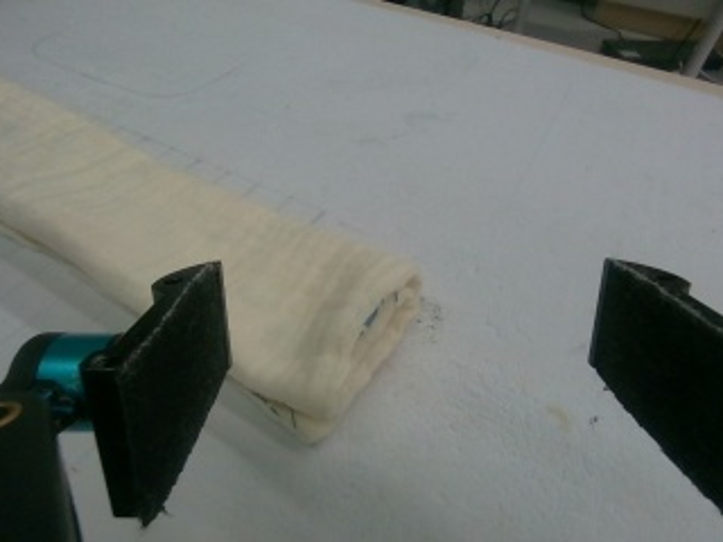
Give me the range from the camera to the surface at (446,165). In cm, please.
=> 26.8
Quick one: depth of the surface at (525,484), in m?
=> 0.152
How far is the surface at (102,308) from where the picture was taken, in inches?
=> 7.4
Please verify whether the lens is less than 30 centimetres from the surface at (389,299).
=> Yep.
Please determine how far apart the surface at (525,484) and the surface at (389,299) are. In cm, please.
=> 7.2
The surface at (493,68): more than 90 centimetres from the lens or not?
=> Nope.
